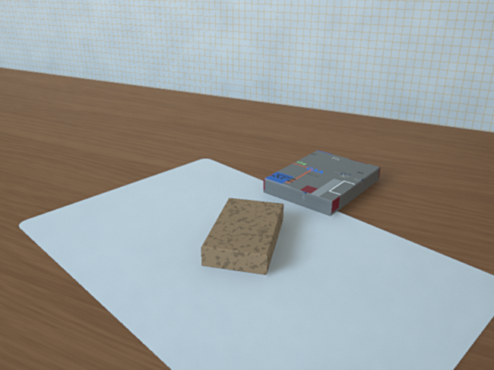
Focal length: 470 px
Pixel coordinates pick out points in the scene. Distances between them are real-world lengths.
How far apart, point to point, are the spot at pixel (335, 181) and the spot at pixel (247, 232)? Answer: About 12.4 cm
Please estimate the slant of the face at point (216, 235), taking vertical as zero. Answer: About 90°
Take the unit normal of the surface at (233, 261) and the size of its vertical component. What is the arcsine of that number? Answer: About 0°
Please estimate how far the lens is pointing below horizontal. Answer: About 25°
